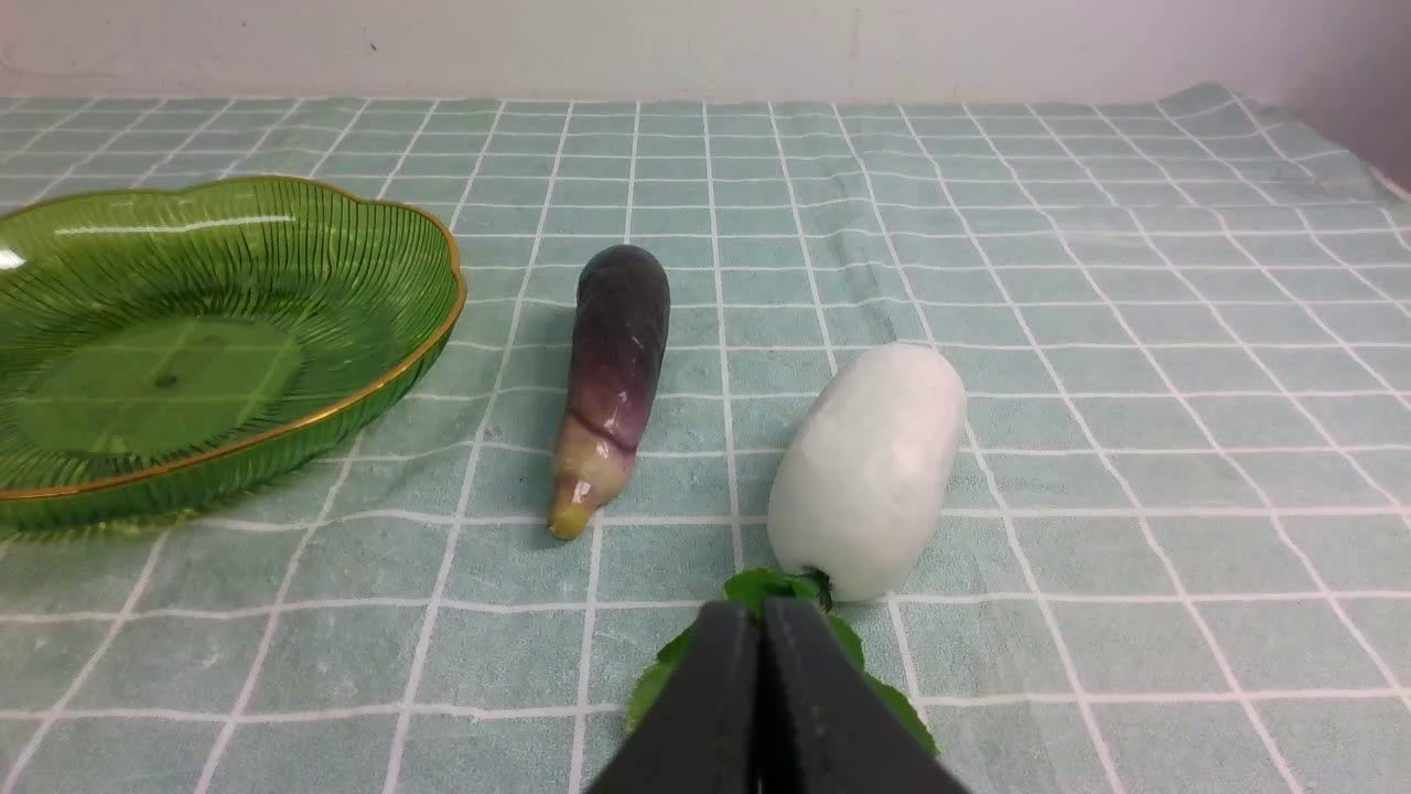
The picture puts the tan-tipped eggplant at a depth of 370 mm.
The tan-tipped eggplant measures 33 mm across.
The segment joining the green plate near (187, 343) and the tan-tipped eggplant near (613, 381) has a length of 209 mm.
